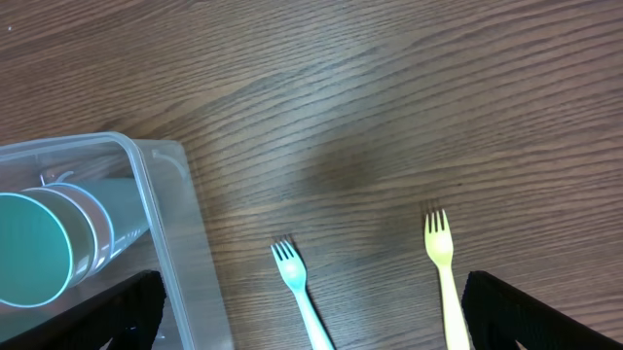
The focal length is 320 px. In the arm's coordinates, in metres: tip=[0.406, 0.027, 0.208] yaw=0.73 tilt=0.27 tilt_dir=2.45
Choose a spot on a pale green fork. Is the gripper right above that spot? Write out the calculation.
Pale green fork: at (438, 237)
Going straight down, the gripper lands at: (319, 175)
Gap right in the image ≈ 0.115 m
Gap up in the image ≈ -0.057 m
Image right, in the arm's axes = (cos(yaw), sin(yaw)) = (cos(0.73), sin(0.73)) = (0.745, 0.667)
Image up, in the arm's axes = (-sin(yaw), cos(yaw)) = (-0.667, 0.745)
Move = gap right × image right + gap up × image up = 0.115 × (0.745, 0.667) + (-0.057) × (-0.667, 0.745) = (0.124, 0.034) m
New position = tip + move = (0.406, 0.027) + (0.124, 0.034) = (0.530, 0.061) m
Distance to move = √(0.124² + 0.034²) = 0.129 m
Lined up (within 0.02 m)? 0.129 ≥ 0.02, so no
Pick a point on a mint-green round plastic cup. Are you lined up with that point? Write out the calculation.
Mint-green round plastic cup: at (35, 246)
Going straight down, the gripper lands at: (319, 175)
Gap right in the image ≈ -0.189 m
Gap up in the image ≈ -0.032 m
Image right, in the arm's axes = (cos(yaw), sin(yaw)) = (cos(0.73), sin(0.73)) = (0.745, 0.667)
Image up, in the arm's axes = (-sin(yaw), cos(yaw)) = (-0.667, 0.745)
Move = gap right × image right + gap up × image up = -0.189 × (0.745, 0.667) + (-0.032) × (-0.667, 0.745) = (-0.119, -0.150) m
New position = tip + move = (0.406, 0.027) + (-0.119, -0.150) = (0.287, -0.123) m
Distance to move = √((-0.119)² + (-0.150)²) = 0.191 m
Lined up (within 0.02 m)? 0.191 ≥ 0.02, so no
